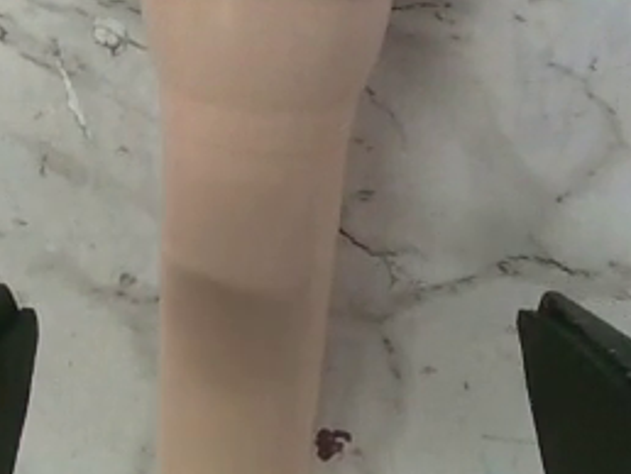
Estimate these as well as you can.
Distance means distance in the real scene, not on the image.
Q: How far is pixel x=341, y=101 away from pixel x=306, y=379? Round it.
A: 2 in.
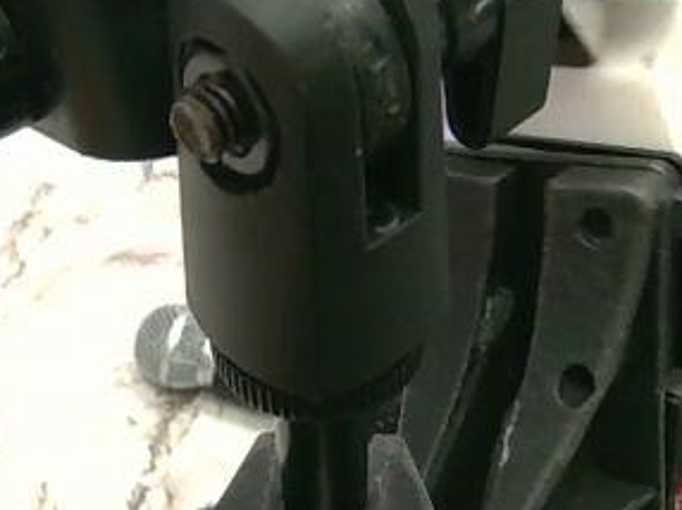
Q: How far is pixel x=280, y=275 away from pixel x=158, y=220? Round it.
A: 25 in.
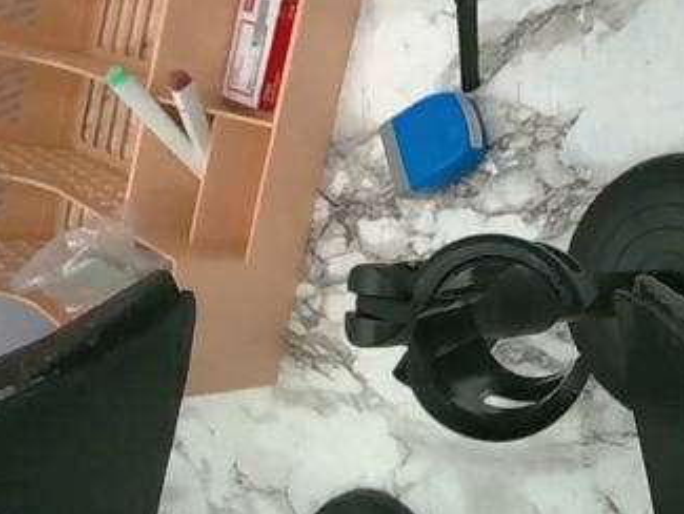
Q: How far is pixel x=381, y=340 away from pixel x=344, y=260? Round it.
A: 11 in.
